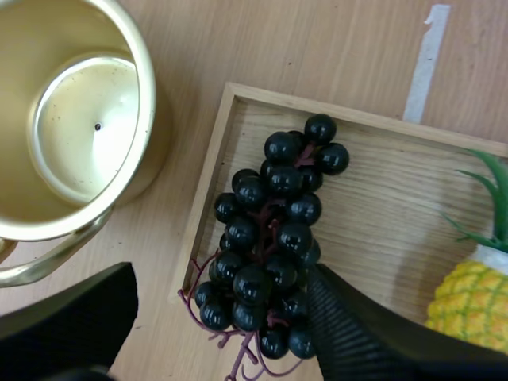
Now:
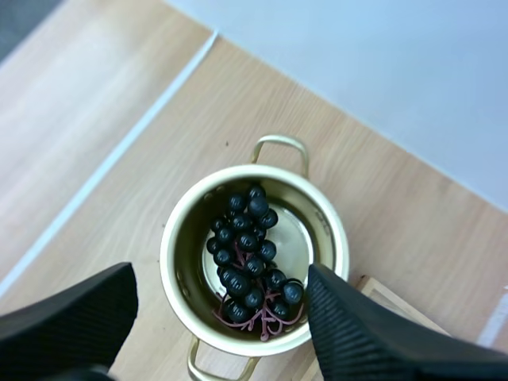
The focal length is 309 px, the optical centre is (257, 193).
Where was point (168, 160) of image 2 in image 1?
out of view
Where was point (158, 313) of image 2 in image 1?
[29, 249]
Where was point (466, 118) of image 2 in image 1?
out of view
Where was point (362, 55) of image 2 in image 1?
out of view
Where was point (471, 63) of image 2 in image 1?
out of view
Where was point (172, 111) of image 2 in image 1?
out of view
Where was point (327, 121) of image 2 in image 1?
out of view
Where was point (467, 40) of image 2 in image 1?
out of view
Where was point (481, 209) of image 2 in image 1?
out of view
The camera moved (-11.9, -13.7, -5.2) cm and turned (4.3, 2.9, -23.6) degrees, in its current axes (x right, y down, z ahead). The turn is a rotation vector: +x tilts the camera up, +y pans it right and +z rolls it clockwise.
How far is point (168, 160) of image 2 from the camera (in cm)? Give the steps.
Match in image 1: out of view, so can't triangulate
Depth by eye ≈ 32.8 cm
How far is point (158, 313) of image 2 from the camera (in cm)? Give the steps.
Match in image 1: (29, 249)
Lens distortion: small
Without the rotation = (29, 249) rotated by (-4.3, -2.9, 23.6) degrees = (-5, 171)
Disparity in x = -5 - 158 = -163 px
Pixels from centre = -5 - 257 = -262 px
Depth = (focal length × move right - pixels from centre × move ahead) / disparity = (309 × (-11.9) - (-262) × (-5.2)) / (-163) = (-3677.1 - 1362.4) / (-163) = -5039.5 / (-163) = 30.9 cm
